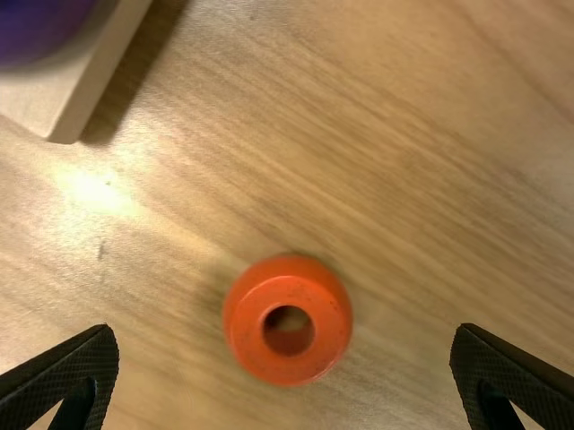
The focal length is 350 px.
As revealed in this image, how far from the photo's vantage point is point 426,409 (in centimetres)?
13.6

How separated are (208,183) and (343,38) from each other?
2.66 inches

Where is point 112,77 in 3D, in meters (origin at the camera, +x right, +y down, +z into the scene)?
(-0.058, -0.048, 0.119)

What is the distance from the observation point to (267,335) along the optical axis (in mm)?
116

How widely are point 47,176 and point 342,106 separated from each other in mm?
107

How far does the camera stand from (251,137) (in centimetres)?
12.2

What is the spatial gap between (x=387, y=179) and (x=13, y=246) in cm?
13.8

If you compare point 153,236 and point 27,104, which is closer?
point 27,104

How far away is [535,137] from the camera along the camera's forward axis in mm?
122

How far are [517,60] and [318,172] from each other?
78 millimetres

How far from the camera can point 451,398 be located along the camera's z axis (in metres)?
0.14

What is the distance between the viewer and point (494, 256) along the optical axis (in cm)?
12.8

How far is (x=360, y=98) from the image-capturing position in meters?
0.12

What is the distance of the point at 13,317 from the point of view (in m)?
0.13

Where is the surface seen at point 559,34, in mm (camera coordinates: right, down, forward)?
(94, -62, 117)

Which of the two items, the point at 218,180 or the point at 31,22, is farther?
the point at 218,180

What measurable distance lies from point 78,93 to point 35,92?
0.036 ft

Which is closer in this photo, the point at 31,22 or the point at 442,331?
the point at 31,22

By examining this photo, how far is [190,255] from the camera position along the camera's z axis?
0.13m

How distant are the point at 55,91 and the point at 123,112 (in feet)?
0.07

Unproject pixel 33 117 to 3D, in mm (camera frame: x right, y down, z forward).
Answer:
(-73, -29, 102)
